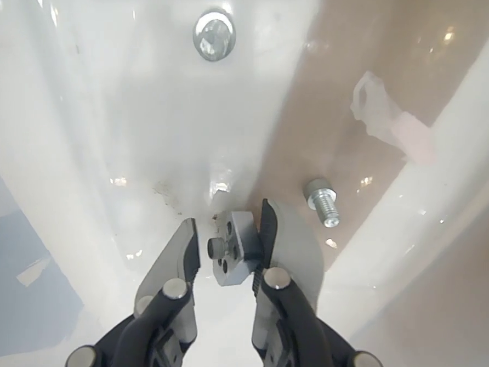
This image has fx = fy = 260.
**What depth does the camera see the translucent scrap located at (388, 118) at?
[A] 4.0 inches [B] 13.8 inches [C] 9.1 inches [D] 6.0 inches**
A

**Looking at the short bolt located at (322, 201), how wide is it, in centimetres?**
1.2 centimetres

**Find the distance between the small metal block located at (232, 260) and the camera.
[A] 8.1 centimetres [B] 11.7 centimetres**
B

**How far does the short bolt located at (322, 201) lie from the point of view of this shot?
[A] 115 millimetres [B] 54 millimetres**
A

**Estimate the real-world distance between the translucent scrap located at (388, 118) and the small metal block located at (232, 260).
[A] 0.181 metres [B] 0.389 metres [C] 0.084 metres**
C

